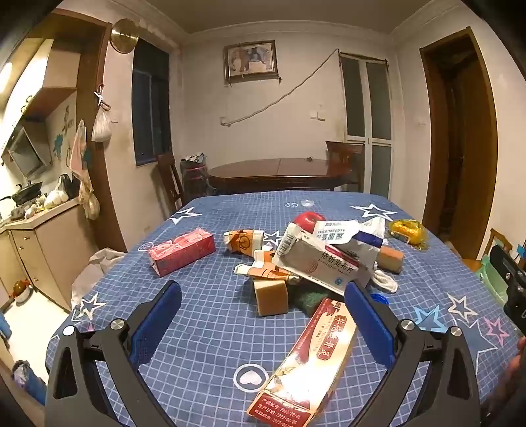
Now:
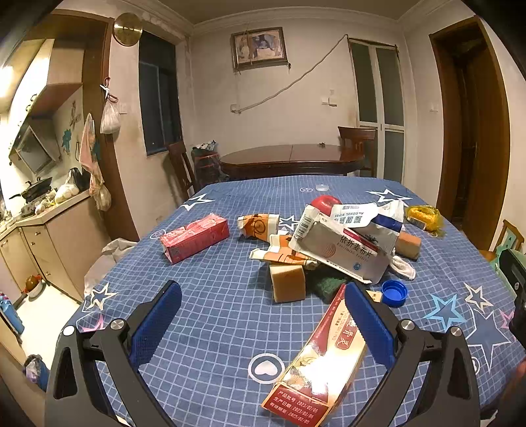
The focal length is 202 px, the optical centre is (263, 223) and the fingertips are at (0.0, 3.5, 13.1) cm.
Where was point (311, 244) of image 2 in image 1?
[294, 260]
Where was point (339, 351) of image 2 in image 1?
[320, 362]
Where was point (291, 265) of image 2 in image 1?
[274, 280]
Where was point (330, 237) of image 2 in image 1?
[312, 254]
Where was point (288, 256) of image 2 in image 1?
[271, 271]
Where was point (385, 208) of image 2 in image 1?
[367, 224]
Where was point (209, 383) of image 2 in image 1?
[196, 391]
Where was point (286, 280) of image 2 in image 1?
[270, 295]
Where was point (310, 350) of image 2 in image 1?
[292, 361]
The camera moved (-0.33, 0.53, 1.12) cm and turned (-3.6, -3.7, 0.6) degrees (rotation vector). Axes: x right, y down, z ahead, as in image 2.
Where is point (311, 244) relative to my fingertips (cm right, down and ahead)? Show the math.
Same point in image 1: (294, 260)
Lens distortion: small
Corrected for the turn = (294, 260) rotated by (3.6, 3.7, -0.6) degrees = (307, 247)
Disparity in x = 307 - 311 = -4 px, too small to triangulate
Depth by eye: about 24.7 cm
Right of the camera: about 6.1 cm
Down from the camera: about 2.6 cm
Offset = (right, down, depth) - fingertips = (6.1, 2.6, 24.7) - (0.0, 3.5, 13.1) = (6.1, -0.9, 11.6) cm
Between the fingers? no
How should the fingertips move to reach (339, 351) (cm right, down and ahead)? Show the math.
Same point in image 1: (320, 362)
Lens distortion: too large to triangulate
Depth by eye: about 14.8 cm
Right of the camera: about 7.0 cm
Down from the camera: about 11.7 cm
Offset = (right, down, depth) - fingertips = (7.0, 11.7, 14.8) - (0.0, 3.5, 13.1) = (7.0, 8.2, 1.7) cm
Between the fingers? no
